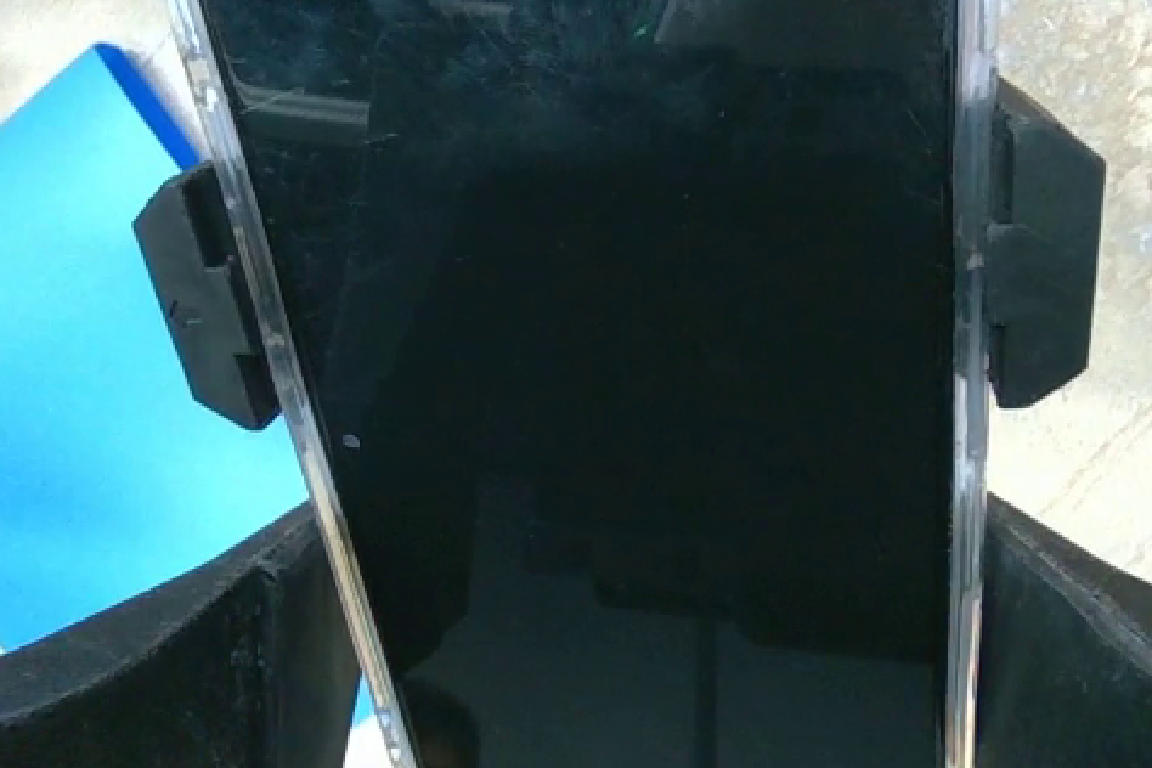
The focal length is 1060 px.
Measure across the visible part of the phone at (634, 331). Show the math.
Actual size ≈ 7.1 cm
Edges: (266, 331), (983, 331)
Size in pixels = 983 − 266 = 717 px
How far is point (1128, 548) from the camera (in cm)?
31.2
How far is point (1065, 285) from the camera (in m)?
0.104
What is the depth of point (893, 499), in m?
0.109
